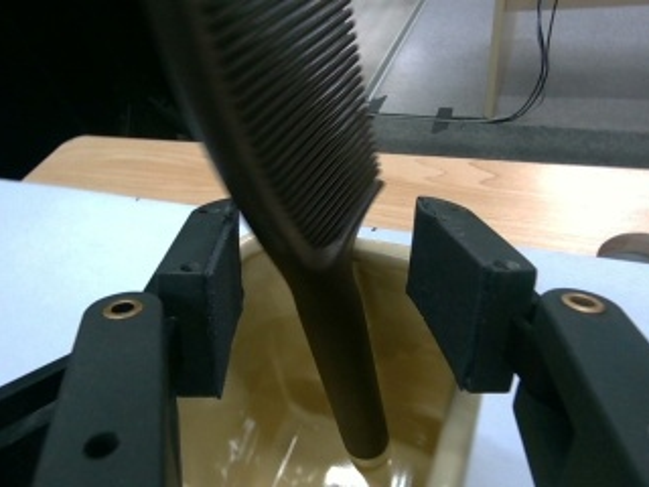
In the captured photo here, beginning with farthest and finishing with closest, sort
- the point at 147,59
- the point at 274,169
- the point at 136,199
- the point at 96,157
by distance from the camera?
the point at 147,59 → the point at 96,157 → the point at 136,199 → the point at 274,169

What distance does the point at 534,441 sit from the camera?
0.247 feet

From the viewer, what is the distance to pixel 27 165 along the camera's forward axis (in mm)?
1085

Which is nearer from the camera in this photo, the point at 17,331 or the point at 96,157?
the point at 17,331

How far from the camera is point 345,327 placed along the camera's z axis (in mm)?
112

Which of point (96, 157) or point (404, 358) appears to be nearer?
point (404, 358)

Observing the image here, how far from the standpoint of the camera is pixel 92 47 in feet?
3.760

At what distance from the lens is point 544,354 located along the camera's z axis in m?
0.071

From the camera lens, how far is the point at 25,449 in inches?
2.34

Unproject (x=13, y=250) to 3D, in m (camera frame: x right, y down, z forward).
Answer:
(-0.251, 0.006, 0.338)

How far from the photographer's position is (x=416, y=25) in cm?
206.9

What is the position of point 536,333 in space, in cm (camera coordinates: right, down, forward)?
(3.5, 1.5, 7.5)

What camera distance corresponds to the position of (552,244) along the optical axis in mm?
279

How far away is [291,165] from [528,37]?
70.22 inches

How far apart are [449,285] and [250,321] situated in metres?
0.090

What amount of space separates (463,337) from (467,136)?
4.764ft

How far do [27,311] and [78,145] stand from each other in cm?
24.8

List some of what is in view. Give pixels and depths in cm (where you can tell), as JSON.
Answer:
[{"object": "brush", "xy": [293, 132], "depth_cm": 8.7}, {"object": "cup", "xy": [435, 449]}]
